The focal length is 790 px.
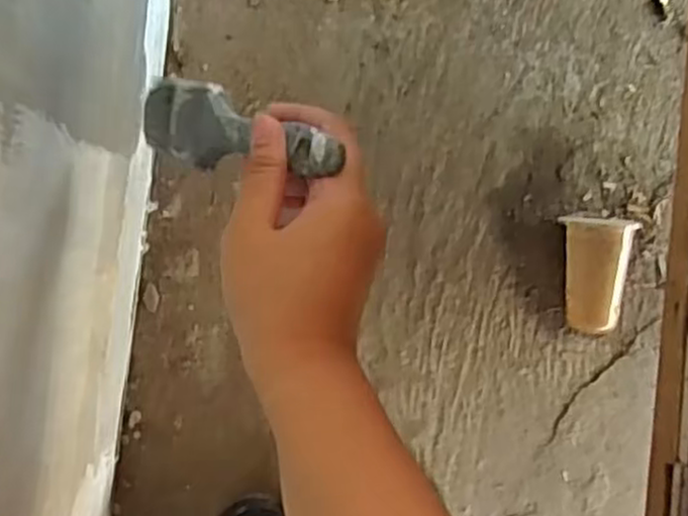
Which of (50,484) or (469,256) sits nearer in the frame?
(50,484)

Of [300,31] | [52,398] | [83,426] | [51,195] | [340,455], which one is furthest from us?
[300,31]

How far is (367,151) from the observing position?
3.152ft

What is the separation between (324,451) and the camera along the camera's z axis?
1.091ft

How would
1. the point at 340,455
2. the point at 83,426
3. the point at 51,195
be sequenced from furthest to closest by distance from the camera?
the point at 83,426 > the point at 51,195 > the point at 340,455

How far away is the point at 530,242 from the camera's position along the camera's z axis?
977 mm

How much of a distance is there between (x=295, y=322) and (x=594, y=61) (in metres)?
0.76

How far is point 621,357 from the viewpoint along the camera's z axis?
0.99 metres

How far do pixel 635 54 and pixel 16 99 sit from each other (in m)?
0.79

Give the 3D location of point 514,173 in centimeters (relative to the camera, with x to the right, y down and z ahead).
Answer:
(21.3, -10.6, 97.2)

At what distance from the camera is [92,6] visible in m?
0.59

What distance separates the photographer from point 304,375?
0.35m

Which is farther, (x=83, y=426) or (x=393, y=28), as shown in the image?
(x=393, y=28)

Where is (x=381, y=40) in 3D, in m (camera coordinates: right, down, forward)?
(0.046, -0.264, 0.955)

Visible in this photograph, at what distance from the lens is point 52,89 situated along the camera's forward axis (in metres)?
0.51

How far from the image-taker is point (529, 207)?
3.195ft

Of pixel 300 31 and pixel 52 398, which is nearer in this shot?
pixel 52 398

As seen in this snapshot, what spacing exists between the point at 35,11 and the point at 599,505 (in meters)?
0.86

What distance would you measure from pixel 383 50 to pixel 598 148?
11.78 inches

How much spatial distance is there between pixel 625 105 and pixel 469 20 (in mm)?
228

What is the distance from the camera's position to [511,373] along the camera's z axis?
976mm

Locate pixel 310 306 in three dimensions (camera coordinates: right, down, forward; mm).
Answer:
(-15, 22, 357)

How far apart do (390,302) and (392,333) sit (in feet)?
0.13
